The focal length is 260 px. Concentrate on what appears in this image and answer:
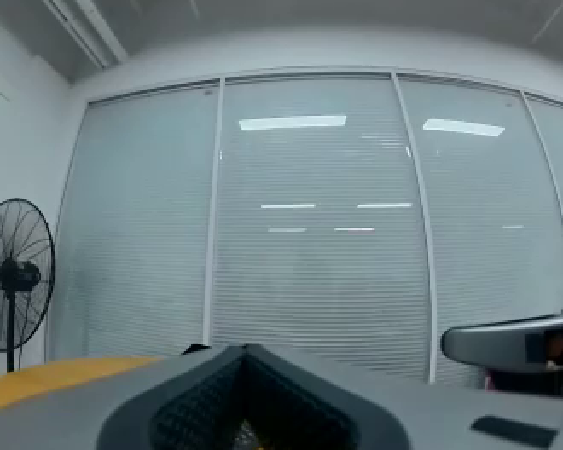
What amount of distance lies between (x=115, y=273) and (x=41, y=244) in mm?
416

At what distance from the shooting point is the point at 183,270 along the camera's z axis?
1.088 m

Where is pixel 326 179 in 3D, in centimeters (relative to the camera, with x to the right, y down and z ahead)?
(20.2, -19.9, 112.9)

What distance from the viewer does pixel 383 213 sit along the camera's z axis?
108.7 cm

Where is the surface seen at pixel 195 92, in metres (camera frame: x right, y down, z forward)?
(-0.456, -0.734, 1.259)

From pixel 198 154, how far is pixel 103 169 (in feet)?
1.910

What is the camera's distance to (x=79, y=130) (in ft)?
4.070

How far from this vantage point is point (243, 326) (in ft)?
3.371

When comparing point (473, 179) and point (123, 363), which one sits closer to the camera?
point (123, 363)

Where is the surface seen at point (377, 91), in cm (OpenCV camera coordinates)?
(50.4, -67.5, 120.6)

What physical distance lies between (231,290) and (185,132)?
2.735ft

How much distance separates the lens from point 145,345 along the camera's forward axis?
3.349 ft

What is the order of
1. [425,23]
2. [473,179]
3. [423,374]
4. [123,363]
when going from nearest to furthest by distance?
[123,363], [423,374], [473,179], [425,23]

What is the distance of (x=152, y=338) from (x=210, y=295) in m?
0.358

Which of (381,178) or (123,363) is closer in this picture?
(123,363)

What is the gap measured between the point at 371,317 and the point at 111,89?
1897mm

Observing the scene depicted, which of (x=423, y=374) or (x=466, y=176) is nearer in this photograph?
(x=423, y=374)

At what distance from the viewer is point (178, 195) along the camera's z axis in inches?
45.45

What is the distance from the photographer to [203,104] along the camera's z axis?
124.3 centimetres

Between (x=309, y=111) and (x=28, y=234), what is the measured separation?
149.9 centimetres

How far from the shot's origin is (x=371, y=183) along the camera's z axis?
3.660 ft

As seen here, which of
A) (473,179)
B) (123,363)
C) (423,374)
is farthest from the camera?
(473,179)

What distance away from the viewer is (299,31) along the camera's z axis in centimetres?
129.7
